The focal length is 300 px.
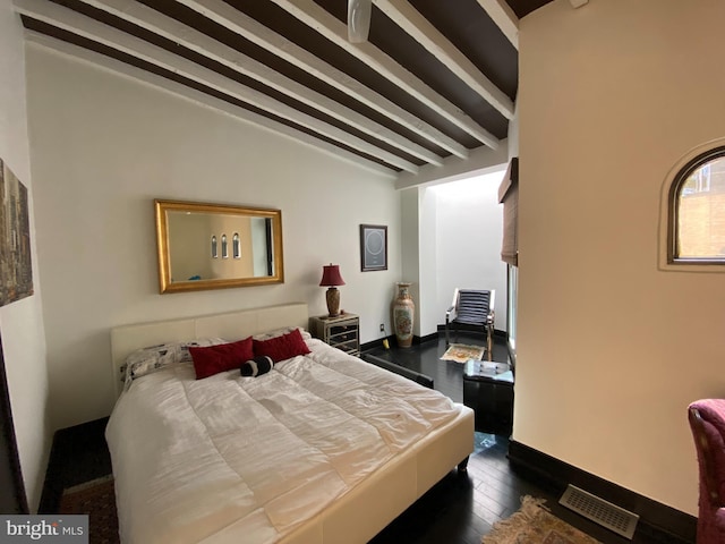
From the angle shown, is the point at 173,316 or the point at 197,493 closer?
the point at 197,493

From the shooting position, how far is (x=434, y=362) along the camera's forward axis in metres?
4.05

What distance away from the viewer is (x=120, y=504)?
1286 mm

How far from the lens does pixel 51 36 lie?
7.16 feet

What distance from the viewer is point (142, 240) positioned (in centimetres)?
263

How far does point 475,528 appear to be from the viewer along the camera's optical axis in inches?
62.6

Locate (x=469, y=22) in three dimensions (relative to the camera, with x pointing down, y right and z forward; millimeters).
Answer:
(-1636, 701, 1939)

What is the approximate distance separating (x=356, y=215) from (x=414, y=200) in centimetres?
106

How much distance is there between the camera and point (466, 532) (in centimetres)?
157

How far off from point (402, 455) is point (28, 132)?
3.35 m

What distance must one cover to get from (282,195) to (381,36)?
1.92m

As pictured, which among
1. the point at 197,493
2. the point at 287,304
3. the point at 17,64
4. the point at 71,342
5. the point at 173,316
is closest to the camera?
the point at 197,493

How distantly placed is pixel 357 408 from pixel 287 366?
0.95 m

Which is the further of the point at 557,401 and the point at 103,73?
the point at 103,73

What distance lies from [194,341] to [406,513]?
2.18m

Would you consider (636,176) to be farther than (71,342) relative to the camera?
No

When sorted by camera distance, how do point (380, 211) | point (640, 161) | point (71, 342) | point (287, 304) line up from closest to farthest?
point (640, 161), point (71, 342), point (287, 304), point (380, 211)

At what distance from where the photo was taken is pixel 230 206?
306 cm

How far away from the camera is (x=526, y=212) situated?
2027 mm

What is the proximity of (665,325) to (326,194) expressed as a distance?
3.38 m

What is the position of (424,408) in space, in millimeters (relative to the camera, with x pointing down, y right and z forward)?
(858, 388, 1861)

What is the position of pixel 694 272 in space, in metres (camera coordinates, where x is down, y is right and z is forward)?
(0.00, 1.61, 1.43)

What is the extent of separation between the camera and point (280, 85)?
8.35ft
